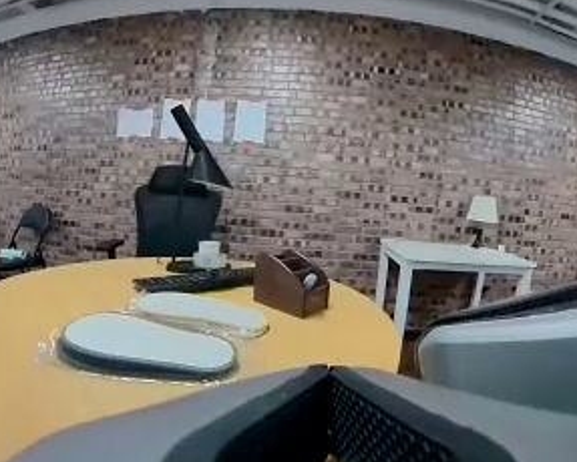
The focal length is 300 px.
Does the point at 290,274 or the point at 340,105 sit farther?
the point at 340,105

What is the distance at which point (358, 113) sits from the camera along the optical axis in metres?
1.972

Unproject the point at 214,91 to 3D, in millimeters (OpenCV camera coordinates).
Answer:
(-550, -1000, 2053)

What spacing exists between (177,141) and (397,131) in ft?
5.153

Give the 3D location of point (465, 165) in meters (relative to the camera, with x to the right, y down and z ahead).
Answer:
(1.272, -0.474, 1.935)

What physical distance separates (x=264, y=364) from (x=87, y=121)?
2578 mm

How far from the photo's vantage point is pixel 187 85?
6.775 ft

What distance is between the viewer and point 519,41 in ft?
5.778

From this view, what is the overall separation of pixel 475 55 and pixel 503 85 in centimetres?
32.3

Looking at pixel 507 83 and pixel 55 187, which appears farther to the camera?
pixel 55 187

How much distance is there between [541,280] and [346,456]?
2771mm

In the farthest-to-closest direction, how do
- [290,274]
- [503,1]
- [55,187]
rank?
[55,187]
[503,1]
[290,274]

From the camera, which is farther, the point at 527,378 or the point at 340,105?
the point at 340,105

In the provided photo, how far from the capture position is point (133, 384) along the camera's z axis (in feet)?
1.215

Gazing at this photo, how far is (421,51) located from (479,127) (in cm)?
71.7

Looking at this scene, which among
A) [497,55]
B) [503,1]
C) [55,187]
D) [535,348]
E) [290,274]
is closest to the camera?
[535,348]

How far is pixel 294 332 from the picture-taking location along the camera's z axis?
581 millimetres

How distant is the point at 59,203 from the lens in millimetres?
2265

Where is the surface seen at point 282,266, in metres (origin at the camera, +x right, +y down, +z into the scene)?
(-0.014, 0.078, 0.671)

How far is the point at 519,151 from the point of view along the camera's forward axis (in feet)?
6.163

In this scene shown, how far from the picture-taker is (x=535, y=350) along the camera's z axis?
0.218ft

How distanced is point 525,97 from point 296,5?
6.294 feet

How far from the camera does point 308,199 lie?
2.069 metres
